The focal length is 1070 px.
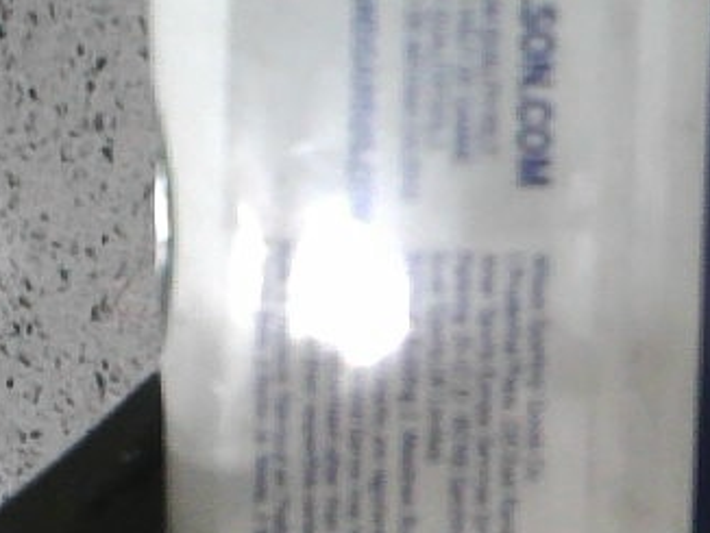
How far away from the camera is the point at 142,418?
93 millimetres

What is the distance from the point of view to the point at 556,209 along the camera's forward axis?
0.078m

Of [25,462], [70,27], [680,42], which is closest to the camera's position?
[680,42]

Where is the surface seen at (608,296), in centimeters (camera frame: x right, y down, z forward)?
(1.9, 0.2, 8.0)

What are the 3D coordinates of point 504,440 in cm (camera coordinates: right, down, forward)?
(1.1, 1.3, 8.3)

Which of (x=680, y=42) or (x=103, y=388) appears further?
(x=103, y=388)

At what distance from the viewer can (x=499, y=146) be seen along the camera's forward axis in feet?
0.254

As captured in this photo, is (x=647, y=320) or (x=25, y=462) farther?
(x=25, y=462)

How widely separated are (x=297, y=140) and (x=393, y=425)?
0.023m

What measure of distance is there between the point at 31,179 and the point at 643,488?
0.136 m

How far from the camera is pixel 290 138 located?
0.080m

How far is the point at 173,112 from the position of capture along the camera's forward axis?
0.083m

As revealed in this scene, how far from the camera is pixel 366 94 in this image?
78 mm

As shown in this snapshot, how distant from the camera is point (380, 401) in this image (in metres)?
0.084

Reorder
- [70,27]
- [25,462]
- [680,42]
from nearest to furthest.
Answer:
[680,42] → [70,27] → [25,462]

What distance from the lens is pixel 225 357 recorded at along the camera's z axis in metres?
0.085

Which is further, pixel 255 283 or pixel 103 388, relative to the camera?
pixel 103 388

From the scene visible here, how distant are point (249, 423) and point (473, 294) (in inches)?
0.83

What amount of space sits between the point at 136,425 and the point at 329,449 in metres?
0.017

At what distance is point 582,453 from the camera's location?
83 millimetres

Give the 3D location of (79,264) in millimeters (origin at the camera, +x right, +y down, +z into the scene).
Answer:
(-47, -1, 191)

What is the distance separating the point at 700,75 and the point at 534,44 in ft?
0.040
